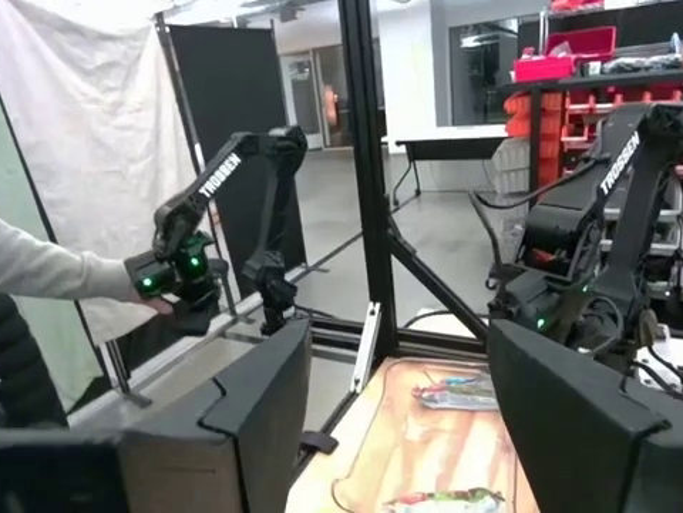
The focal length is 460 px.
Please determine whether the point at (x=505, y=177) is closer to the camera than the point at (x=537, y=97).
Answer:
nope
Guess how far the point at (x=9, y=49) is from the lens. Use meters. Answer in a sentence.
Answer:
The point at (x=9, y=49) sits about 1.85 metres away.
Which is farther from the spot the photo was taken from, the point at (x=202, y=113) or the point at (x=373, y=379)? Answer in a sentence.
Answer:
The point at (x=202, y=113) sits farther back.
Quick one: depth of the point at (x=80, y=175)? Use meters. Answer in a sentence.
Answer:
That's 2.15 metres.
Tell me how far into the scene the point at (x=387, y=292) sits, measured from the camera. Use meters. Tell me briefly.
Answer:
Close to 0.78 metres.
Give an estimate of the distance between the point at (x=387, y=292) and the point at (x=373, y=379). Use meters. Tell me briefly.
Answer:
Roughly 0.15 metres in a straight line.
So how far is the point at (x=9, y=49) from the point at (x=202, y=113)? Use meters. Tell me briefly.
Answer:
Estimated: 1.04 metres.
How far is the point at (x=537, y=97) to the point at (x=505, y=177)? Use meters. Answer in a sentence.
Answer:
My estimate is 0.52 metres.
